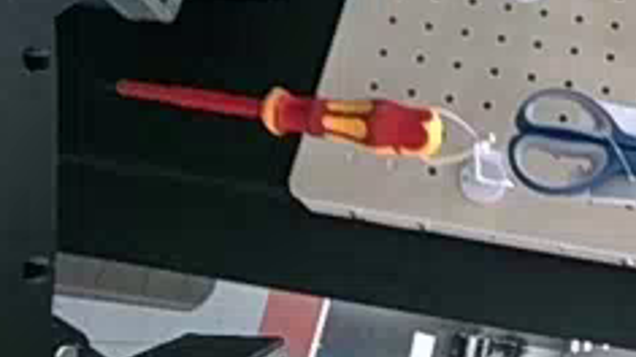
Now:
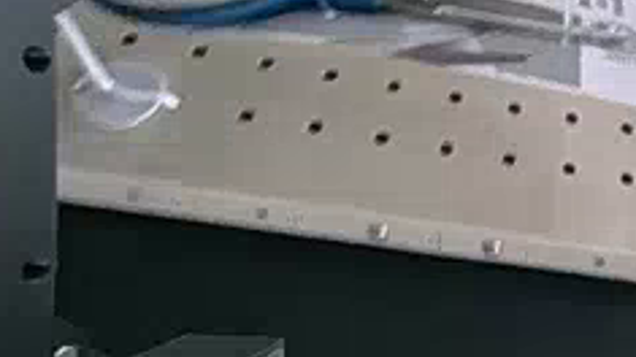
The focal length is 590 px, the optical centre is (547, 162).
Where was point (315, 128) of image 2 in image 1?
hidden
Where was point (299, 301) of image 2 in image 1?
[579, 298]
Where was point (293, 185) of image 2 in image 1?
[582, 237]
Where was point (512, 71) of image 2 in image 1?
out of view
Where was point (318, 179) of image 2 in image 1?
[595, 233]
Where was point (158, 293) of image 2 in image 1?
[504, 290]
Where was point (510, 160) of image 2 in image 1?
out of view
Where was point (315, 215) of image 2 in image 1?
[592, 252]
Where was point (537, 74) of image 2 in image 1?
out of view
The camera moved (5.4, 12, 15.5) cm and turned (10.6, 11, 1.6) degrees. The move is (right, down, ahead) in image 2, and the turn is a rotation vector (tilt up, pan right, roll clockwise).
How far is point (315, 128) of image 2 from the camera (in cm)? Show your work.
Match in image 1: hidden, so can't triangulate
Depth by eye ≈ 26.3 cm
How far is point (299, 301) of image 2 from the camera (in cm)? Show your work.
Match in image 1: (579, 298)
Lens distortion: small
Without the rotation = (579, 298) rotated by (-10.6, -11, -1.6) degrees = (469, 422)
Shift in x = 469 - 299 = 170 px
Pixels from centre = 469 - 547 = -78 px
Depth = (focal length * move right - pixels from centre * move ahead) / shift = (590 * 5.4 - (-78) * 15.5) / 170 = (3186 - (-1209)) / 170 = 4395 / 170 = 25.9 cm
